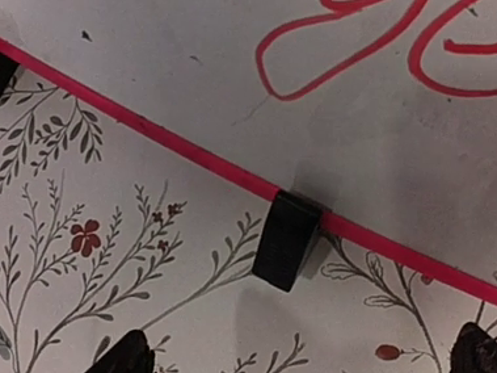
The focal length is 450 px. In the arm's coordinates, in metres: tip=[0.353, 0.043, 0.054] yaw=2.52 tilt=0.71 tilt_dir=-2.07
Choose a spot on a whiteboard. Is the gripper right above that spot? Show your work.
Whiteboard: pixel (429, 24)
Going straight down, the gripper lands at: (316, 318)
Offset right in the image ≈ 0.030 m
Offset up in the image ≈ 0.067 m
Image right, in the arm's axes = (cos(yaw), sin(yaw)) = (cos(2.52), sin(2.52)) = (-0.813, 0.582)
Image up, in the arm's axes = (-sin(yaw), cos(yaw)) = (-0.582, -0.813)
Move = offset right × image right + offset up × image up = 0.030 × (-0.813, 0.582) + 0.067 × (-0.582, -0.813) = (-0.063, -0.037) m
Goal = tip + move = (0.353, 0.043) + (-0.063, -0.037) = (0.290, 0.006) m
Length of the move = √((-0.063)² + (-0.037)²) = 0.073 m
Lined up (within 0.02 m)? 0.073 ≥ 0.02, so no
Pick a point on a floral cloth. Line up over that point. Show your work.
Floral cloth: pixel (41, 231)
Going straight down, the gripper lands at: (316, 318)
Offset right in the image ≈ -0.108 m
Offset up in the image ≈ 0.027 m
Image right, in the arm's axes = (cos(yaw), sin(yaw)) = (cos(2.52), sin(2.52)) = (-0.813, 0.582)
Image up, in the arm's axes = (-sin(yaw), cos(yaw)) = (-0.582, -0.813)
Move = offset right × image right + offset up × image up = -0.108 × (-0.813, 0.582) + 0.027 × (-0.582, -0.813) = (0.072, -0.085) m
Goal = tip + move = (0.353, 0.043) + (0.072, -0.085) = (0.425, -0.042) m
Length of the move = √(0.072² + (-0.085)²) = 0.111 m
Lined up already (within 0.02 m)? 0.111 ≥ 0.02, so no
